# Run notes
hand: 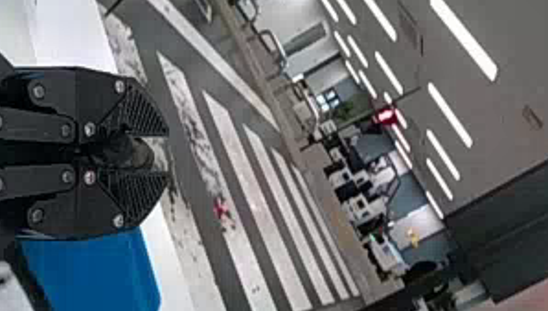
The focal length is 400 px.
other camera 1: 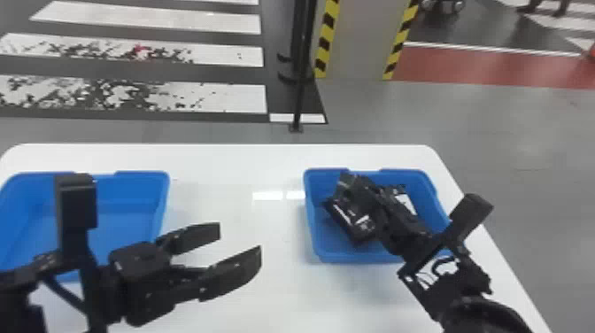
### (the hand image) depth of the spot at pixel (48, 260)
Around 0.31 m.

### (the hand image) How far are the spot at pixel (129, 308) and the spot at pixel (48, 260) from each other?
approx 0.08 m

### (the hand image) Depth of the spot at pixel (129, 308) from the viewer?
It's about 0.30 m away.

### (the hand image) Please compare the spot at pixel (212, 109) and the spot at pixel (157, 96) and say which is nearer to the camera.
The spot at pixel (157, 96) is in front.

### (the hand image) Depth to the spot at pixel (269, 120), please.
I'd estimate 6.72 m.

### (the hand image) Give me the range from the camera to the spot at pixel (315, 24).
That's 7.70 m.

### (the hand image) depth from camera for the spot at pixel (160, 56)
It's about 3.30 m away.

